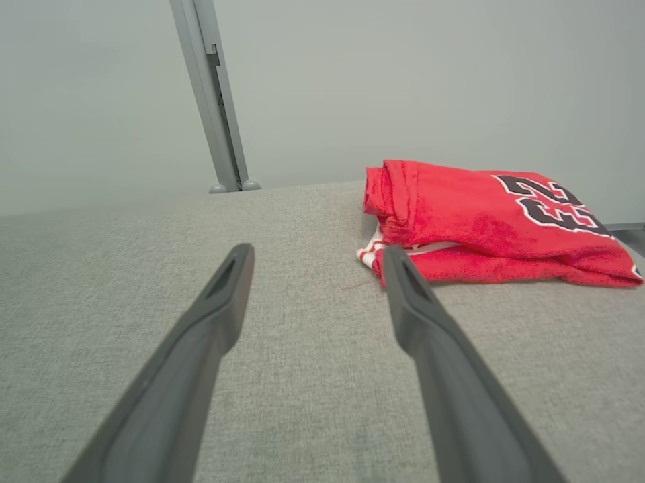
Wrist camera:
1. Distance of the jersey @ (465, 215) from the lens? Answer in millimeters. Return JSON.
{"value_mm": 255}
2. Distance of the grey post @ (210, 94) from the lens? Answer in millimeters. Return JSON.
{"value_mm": 592}
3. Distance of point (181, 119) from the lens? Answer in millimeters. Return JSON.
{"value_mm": 608}
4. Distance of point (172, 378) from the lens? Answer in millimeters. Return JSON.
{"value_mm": 66}
